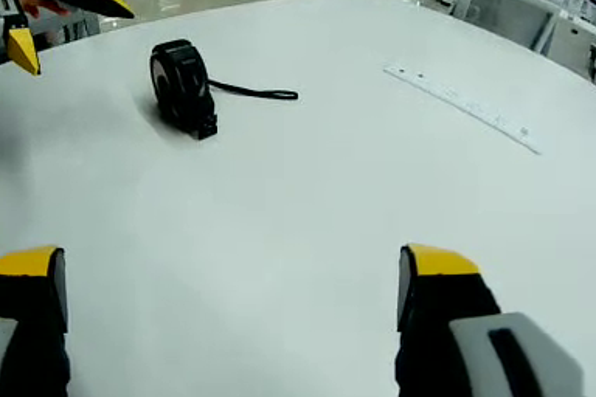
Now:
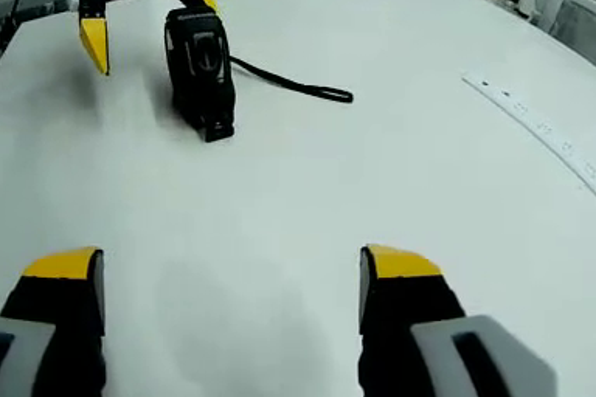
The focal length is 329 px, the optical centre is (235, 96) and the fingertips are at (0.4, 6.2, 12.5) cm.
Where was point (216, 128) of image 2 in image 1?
[206, 127]
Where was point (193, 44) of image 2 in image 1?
[182, 69]
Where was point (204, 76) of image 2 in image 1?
[191, 92]
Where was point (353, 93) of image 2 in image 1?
[298, 93]
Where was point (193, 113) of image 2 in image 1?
[183, 121]
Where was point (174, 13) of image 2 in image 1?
[160, 47]
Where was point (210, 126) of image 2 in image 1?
[200, 127]
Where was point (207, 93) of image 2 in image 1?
[192, 105]
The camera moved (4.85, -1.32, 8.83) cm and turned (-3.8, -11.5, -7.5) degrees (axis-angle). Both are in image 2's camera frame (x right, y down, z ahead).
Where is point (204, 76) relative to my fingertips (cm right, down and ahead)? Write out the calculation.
Match in image 1: (191, 92)
Lens distortion: small
Corrected for the turn = (191, 92) rotated by (3.8, 11.5, 7.5) degrees = (259, 69)
Disparity in x = 259 - 204 = 55 px
Pixels from centre = 259 - 235 = 24 px
Depth = (focal length * move right - pixels from centre * move ahead) / disparity = (329 * 4.85 - 24 * 8.83) / 55 = (1595.65 - 211.92) / 55 = 1383.73 / 55 = 25.2 cm
Right of the camera = (x - centre x) * depth / focal length = (204 - 235) * 25.2 / 329 = -2.4 cm
Down from the camera = (y - centre y) * depth / focal length = (76 - 96) * 25.2 / 329 = -1.5 cm
Offset = (right, down, depth) - fingertips = (-2.4, -1.5, 25.2) - (0.4, 6.2, 12.5) = (-2.8, -7.7, 12.7) cm
Would closing now pinch that exact spot? no
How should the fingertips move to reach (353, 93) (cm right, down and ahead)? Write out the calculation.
Match in image 1: (298, 93)
Lens distortion: too large to triangulate
Depth by eye ~ 30.3 cm
Right of the camera ~ 11.3 cm
Down from the camera ~ -0.2 cm
Offset = (right, down, depth) - fingertips = (11.3, -0.2, 30.3) - (0.4, 6.2, 12.5) = (10.9, -6.4, 17.8) cm
Would closing now pinch that exact spot? no
